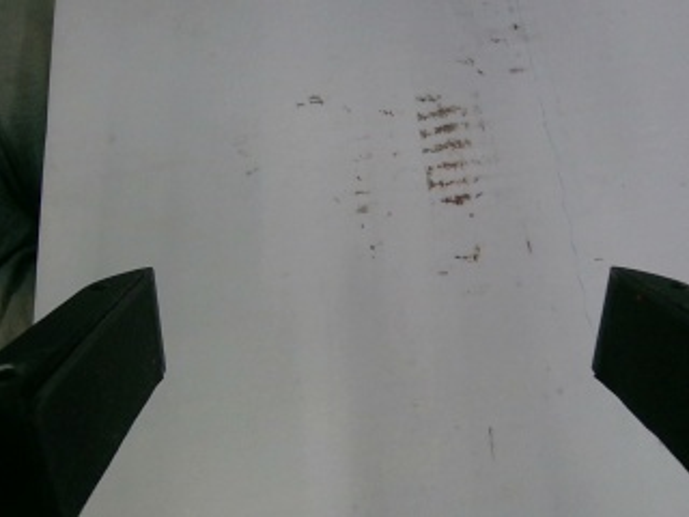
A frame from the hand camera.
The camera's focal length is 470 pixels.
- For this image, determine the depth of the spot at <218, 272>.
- 0.256 metres
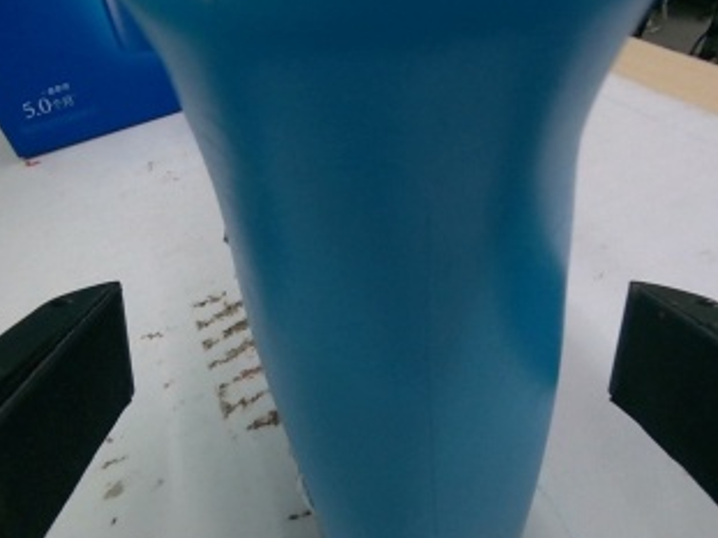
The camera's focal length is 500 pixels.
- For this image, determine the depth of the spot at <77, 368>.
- 0.072 metres
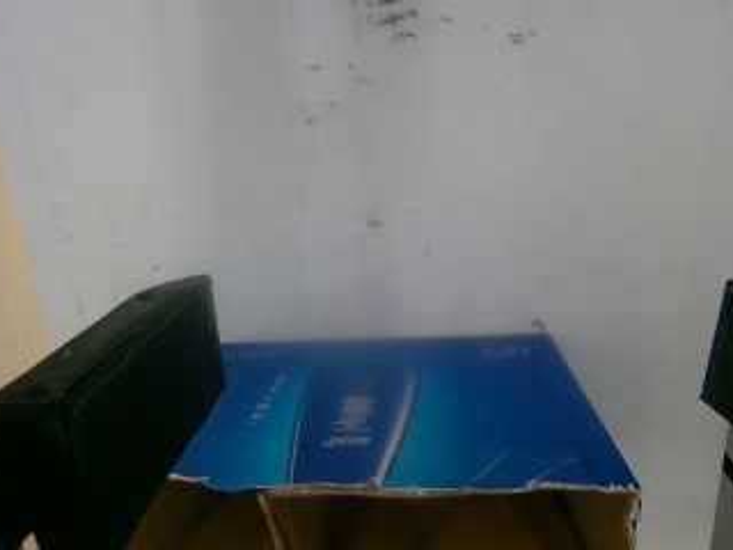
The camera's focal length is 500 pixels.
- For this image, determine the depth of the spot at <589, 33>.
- 0.290 metres
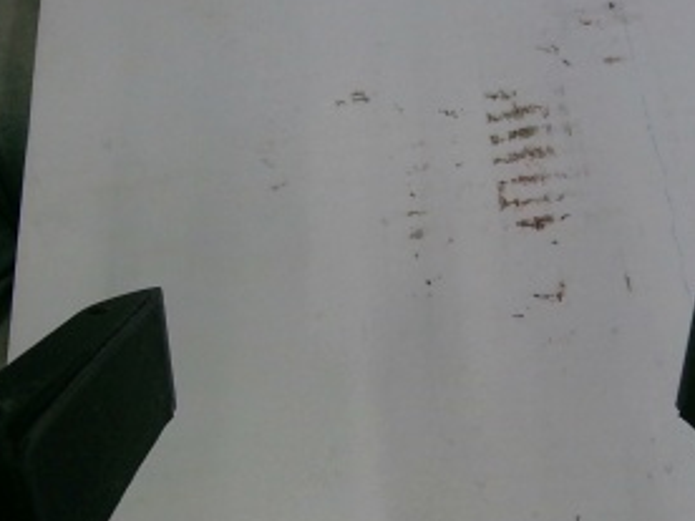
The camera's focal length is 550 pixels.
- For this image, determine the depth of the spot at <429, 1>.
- 0.278 metres
